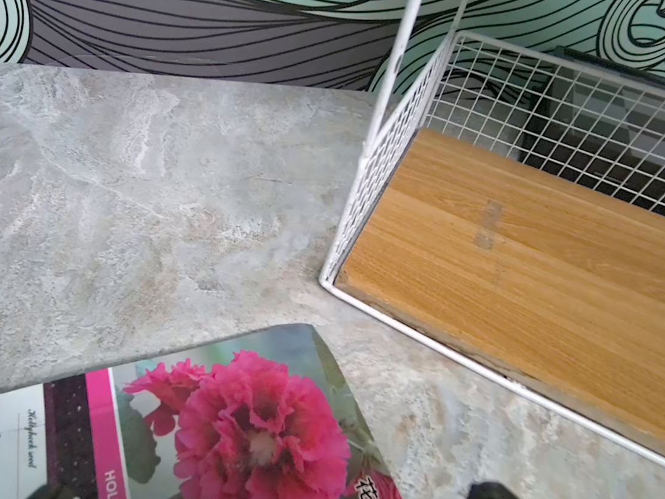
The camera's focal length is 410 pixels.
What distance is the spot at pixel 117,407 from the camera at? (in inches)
Maybe 6.3in.
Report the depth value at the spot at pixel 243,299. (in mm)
Approximately 219mm.
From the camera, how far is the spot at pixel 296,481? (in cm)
Around 16.1cm.
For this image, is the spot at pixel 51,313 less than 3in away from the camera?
No.
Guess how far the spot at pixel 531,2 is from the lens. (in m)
Estimated at 0.434m.
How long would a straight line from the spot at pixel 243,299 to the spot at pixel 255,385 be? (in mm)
Somewhere around 51mm.
